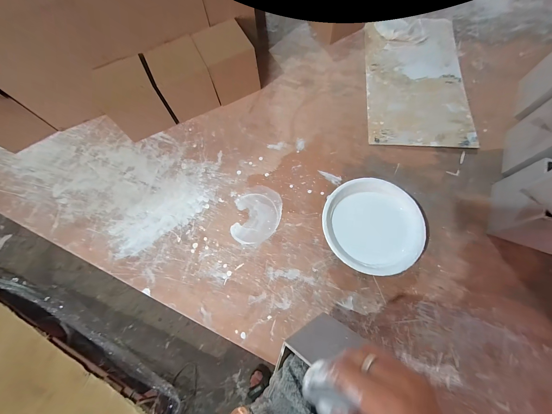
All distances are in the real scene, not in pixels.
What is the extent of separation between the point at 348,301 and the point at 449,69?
2.036ft

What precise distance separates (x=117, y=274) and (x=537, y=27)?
118.2cm

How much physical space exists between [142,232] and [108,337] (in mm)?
959

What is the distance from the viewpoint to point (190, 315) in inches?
16.70

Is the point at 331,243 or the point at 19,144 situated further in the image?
the point at 19,144

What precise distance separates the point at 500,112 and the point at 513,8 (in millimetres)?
356

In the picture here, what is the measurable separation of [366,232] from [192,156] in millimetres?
411

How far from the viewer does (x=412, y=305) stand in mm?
412

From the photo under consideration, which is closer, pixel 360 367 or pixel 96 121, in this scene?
pixel 360 367

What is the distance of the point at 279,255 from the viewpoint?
45.1cm

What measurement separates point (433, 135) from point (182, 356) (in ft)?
4.044

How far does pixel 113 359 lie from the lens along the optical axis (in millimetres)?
1044

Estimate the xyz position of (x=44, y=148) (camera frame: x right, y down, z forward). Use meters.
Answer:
(-0.556, -0.142, 0.559)

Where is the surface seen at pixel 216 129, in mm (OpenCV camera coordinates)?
(-142, -187, 557)

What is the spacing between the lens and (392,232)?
0.416 metres

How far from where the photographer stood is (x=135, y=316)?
3.618ft

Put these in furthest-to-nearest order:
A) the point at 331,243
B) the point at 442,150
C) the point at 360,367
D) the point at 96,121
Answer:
the point at 96,121 → the point at 442,150 → the point at 331,243 → the point at 360,367

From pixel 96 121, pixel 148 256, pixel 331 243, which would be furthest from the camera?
pixel 96 121

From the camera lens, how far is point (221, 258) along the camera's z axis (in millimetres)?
456

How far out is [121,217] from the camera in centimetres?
49.0

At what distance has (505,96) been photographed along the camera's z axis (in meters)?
0.551

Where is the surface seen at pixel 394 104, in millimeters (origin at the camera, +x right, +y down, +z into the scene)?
(283, -244, 554)

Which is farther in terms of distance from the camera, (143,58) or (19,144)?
(19,144)
